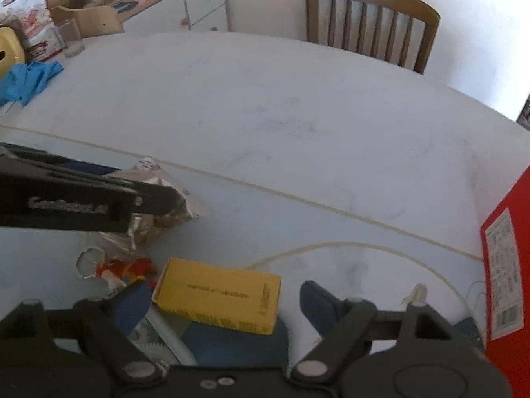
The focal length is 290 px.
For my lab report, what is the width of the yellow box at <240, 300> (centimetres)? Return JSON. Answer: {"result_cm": 3.2}
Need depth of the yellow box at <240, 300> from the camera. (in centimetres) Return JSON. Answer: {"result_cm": 14.3}
